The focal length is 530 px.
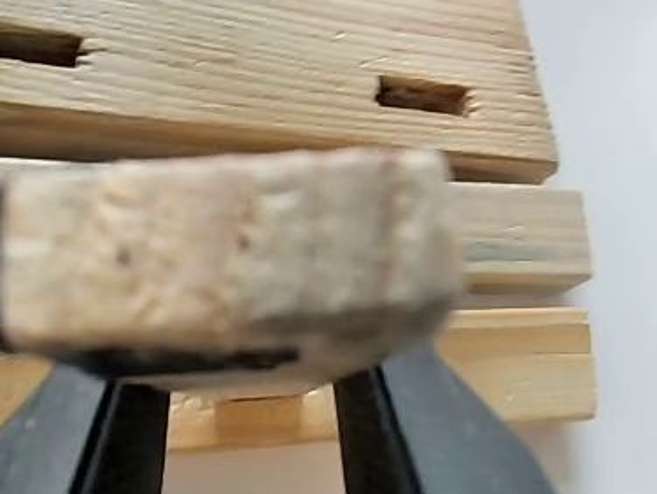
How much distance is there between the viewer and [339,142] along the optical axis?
148 mm

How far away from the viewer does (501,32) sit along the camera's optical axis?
0.187 meters

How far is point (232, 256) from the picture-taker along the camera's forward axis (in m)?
0.050

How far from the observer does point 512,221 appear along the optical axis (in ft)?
0.532

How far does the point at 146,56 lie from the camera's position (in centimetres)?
13.7

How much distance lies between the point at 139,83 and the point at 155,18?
2.3 centimetres

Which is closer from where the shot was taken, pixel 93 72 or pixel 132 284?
pixel 132 284

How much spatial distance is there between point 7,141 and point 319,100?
8.2cm

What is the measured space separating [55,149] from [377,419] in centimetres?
11.2

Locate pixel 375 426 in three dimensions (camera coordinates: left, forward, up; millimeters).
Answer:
(-6, 67, -23)

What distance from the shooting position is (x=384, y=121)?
0.509ft

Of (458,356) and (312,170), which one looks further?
(458,356)

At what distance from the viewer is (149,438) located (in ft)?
0.245

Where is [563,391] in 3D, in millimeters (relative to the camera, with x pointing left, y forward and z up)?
(-63, 151, -39)

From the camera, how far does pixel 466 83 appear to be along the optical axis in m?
0.172

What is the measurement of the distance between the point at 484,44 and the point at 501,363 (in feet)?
0.337

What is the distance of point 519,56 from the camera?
0.606 ft

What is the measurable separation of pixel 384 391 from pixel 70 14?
0.129 metres

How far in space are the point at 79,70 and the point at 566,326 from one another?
149 millimetres

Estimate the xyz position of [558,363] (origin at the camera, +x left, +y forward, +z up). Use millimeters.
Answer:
(-63, 153, -32)

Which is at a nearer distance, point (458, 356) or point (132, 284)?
point (132, 284)
